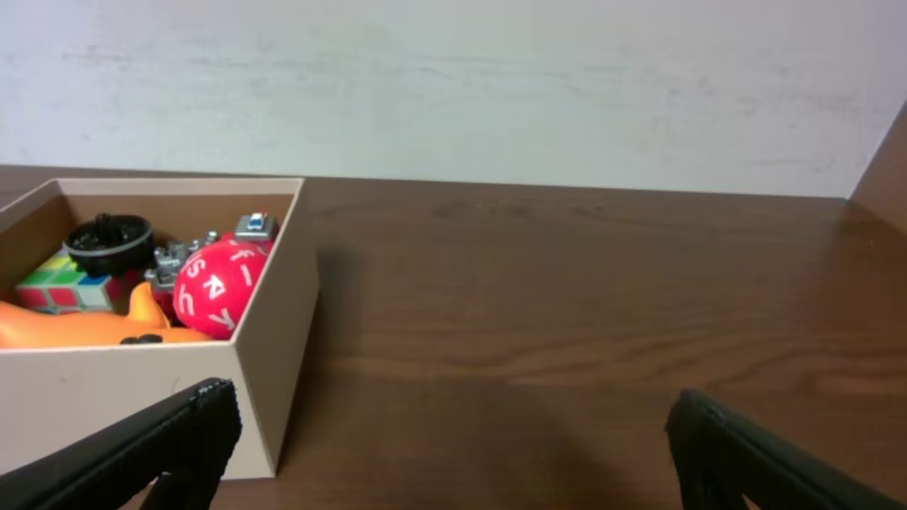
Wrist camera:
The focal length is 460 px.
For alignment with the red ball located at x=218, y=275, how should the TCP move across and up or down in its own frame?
The gripper should go 5.5 inches to the left and 2.1 inches down.
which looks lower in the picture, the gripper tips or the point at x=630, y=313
The gripper tips are lower in the picture.
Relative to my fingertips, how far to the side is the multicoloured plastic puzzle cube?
It comes to 10.3 inches to the left.
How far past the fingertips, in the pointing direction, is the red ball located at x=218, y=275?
Something like 6.7 inches.
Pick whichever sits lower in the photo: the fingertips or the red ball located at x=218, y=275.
In the photo, the fingertips appear lower than the red ball located at x=218, y=275.
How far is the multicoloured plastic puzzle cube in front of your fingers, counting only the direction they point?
Approximately 7.6 inches.
